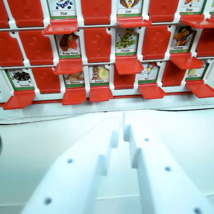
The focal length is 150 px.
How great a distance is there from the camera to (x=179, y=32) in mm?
173

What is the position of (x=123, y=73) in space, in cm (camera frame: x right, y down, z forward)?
(1.7, -3.5, 16.0)

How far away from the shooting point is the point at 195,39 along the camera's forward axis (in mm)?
178

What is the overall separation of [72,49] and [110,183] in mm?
196

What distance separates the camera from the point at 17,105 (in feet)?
0.597

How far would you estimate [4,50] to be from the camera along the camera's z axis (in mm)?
160

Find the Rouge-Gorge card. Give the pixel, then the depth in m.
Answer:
[70, 44], 0.172 m

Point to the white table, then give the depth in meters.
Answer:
(211, 147), 0.245 meters

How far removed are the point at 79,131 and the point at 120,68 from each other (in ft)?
0.387

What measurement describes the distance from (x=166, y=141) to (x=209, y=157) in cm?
7.1

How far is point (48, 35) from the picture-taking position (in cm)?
15.8

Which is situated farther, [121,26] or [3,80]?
[3,80]

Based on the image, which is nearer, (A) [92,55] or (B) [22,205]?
(A) [92,55]

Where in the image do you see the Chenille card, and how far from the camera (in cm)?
[126, 41], 17.5 cm

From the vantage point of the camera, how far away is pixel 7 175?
0.222 meters

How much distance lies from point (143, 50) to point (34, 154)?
0.204 m

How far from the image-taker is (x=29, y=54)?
0.166m

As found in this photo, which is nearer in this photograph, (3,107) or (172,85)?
(3,107)

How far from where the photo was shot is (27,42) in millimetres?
158

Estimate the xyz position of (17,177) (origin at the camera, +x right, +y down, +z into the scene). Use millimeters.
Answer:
(-127, 101, 222)
